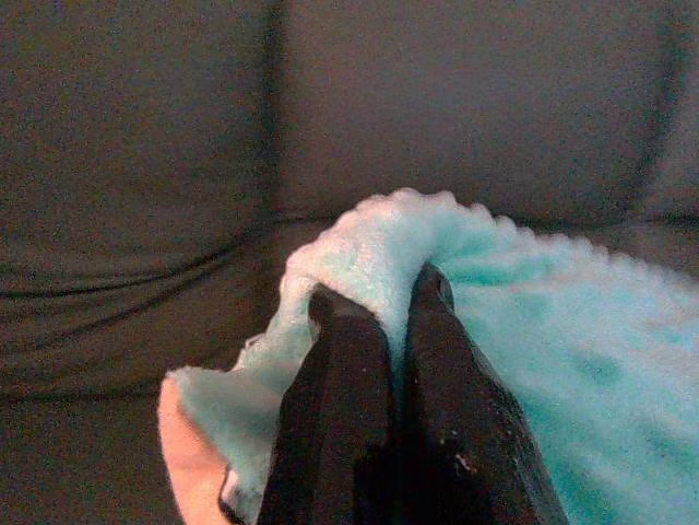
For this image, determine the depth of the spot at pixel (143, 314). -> I'd say 53.5 cm.
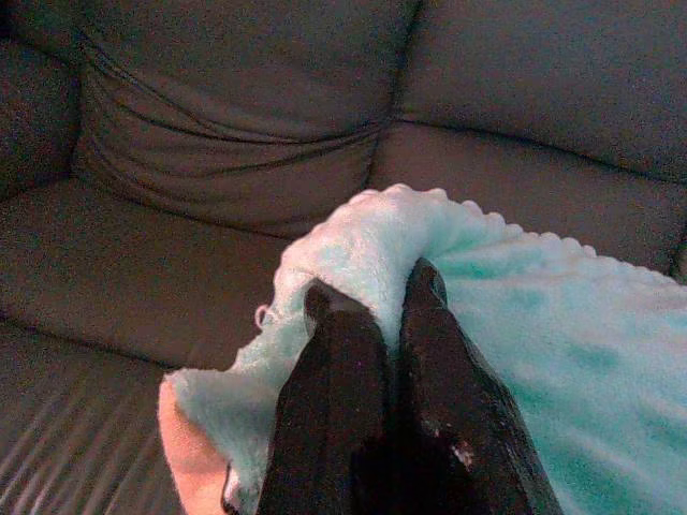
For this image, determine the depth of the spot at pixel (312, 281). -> I'd say 9.4 cm.
